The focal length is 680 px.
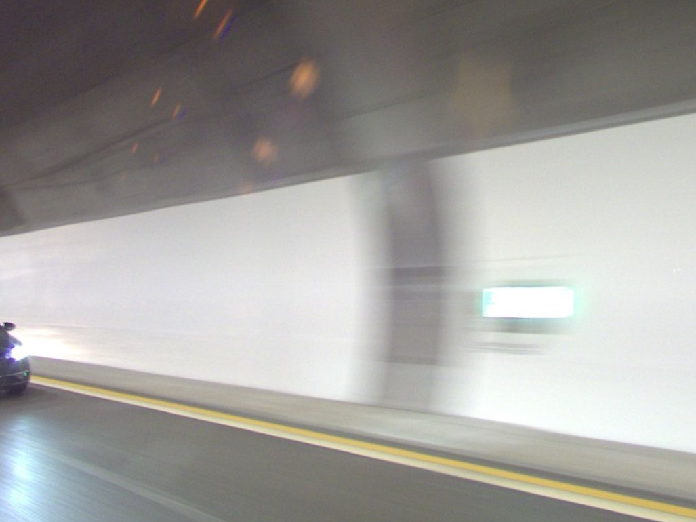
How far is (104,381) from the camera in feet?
37.5

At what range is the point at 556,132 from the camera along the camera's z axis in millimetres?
6780

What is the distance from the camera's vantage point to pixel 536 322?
7163 mm

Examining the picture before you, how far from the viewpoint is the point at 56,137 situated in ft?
47.2

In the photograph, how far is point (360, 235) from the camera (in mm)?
9284

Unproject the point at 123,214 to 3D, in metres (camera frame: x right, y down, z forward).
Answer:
(-4.39, -0.89, 14.18)

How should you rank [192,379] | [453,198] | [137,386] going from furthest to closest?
1. [192,379]
2. [137,386]
3. [453,198]

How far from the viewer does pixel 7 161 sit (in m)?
16.7

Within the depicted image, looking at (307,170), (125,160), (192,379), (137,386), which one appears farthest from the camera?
(125,160)

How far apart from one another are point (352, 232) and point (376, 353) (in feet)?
5.47

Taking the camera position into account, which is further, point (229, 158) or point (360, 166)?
point (229, 158)

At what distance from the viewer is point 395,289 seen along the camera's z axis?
28.7 ft

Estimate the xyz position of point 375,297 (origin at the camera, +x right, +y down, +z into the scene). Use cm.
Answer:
(39, 47, 912)

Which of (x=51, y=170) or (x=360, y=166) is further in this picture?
(x=51, y=170)

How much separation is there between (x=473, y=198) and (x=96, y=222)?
992 cm

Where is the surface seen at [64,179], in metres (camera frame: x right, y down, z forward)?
(-5.87, -1.66, 15.23)

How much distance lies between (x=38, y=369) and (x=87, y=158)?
4077 millimetres

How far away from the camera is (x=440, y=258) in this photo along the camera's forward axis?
27.1 ft

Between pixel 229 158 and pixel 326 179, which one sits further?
pixel 229 158

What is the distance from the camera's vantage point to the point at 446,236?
8.19 meters

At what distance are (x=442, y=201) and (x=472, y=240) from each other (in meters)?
0.60

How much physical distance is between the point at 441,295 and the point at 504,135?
6.82ft

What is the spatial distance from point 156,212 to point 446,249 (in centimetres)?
693
